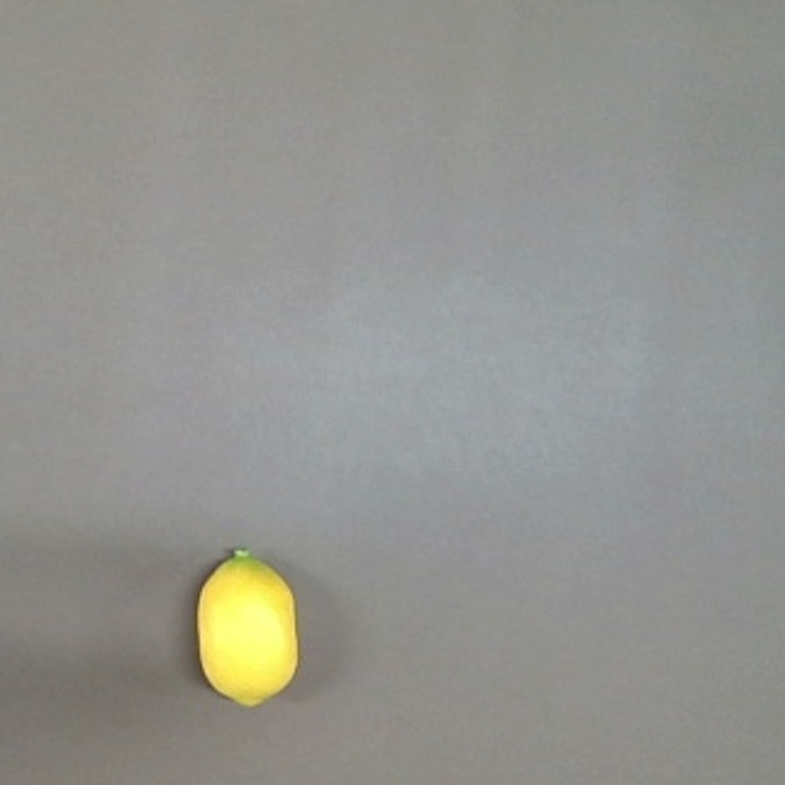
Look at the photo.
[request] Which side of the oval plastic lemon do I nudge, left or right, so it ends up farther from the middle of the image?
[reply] Right.
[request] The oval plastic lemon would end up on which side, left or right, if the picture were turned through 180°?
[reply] Right.
